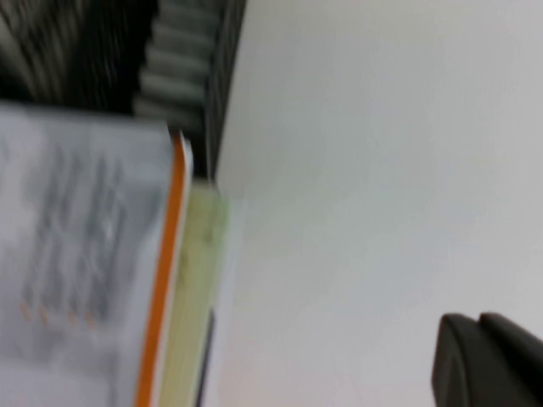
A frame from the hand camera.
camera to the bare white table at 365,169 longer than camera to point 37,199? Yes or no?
yes

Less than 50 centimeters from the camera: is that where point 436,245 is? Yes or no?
yes

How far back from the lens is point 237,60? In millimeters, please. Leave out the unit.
432

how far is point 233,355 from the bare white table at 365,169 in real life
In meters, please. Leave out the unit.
0.179

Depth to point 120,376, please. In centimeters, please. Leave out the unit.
23.4

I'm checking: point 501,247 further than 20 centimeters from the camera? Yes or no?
yes

